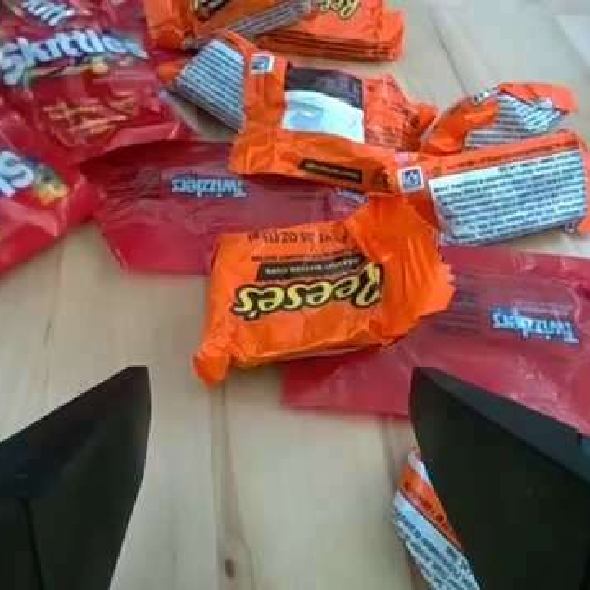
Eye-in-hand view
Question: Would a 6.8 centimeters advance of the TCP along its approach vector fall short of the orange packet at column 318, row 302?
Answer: No

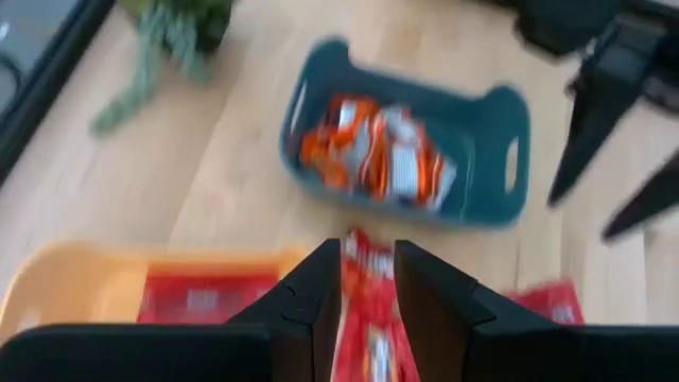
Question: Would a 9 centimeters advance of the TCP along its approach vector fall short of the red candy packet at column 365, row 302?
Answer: Yes

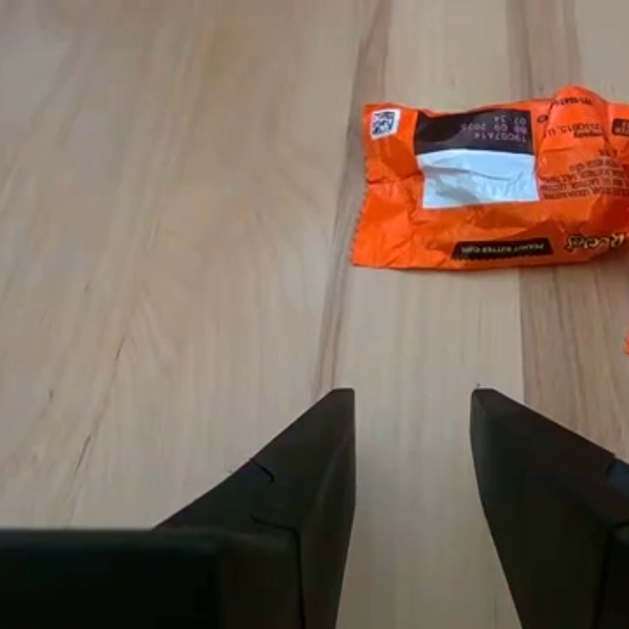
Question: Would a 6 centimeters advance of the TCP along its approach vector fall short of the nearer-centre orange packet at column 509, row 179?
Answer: No

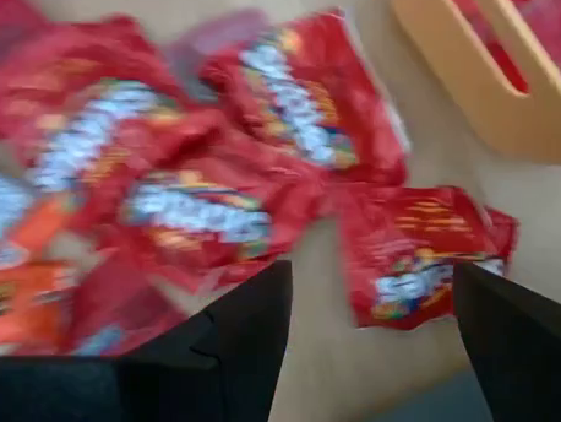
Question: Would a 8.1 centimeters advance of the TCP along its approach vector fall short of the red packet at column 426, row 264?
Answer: No

